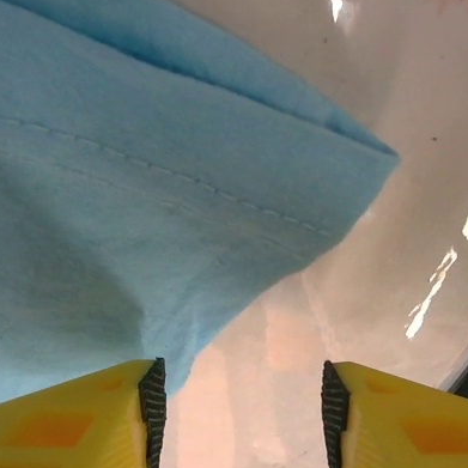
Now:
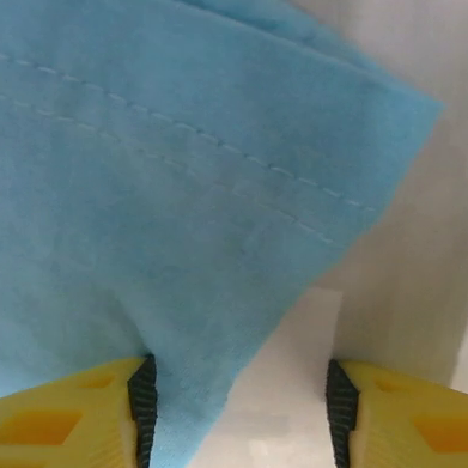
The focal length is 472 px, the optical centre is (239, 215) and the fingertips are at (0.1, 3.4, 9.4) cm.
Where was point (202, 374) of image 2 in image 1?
[172, 352]
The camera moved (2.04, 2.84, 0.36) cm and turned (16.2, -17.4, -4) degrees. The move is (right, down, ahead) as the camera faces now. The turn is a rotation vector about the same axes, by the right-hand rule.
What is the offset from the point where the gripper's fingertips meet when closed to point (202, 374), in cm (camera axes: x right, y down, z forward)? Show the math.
In image 1: (172, 352)
Lens distortion: small
Corrected for the turn = (172, 352) rotated by (-16.2, 17.4, 4) degrees = (302, 514)
Parallax in y = 514 − 374 = 140 px
Pixels from centre = 514 − 215 = 299 px
Depth = (focal length × move down − pixels from centre × move ahead) ÷ parallax = (472 × 2.84 − 299 × 0.36) ÷ 140 = (1340.48 − 107.64) ÷ 140 = 1232.84 ÷ 140 = 8.8 cm
Right of the camera = (x − centre x) × depth ÷ focal length = (202 − 239) × 8.8 ÷ 472 = -0.7 cm
Down from the camera = (y − centre y) × depth ÷ focal length = (374 − 215) × 8.8 ÷ 472 = 3.0 cm
Offset = (right, down, depth) − fingertips = (-0.7, 3.0, 8.8) − (0.1, 3.4, 9.4) = (-0.8, -0.4, -0.6) cm
Is that point where the fingertips would close? yes
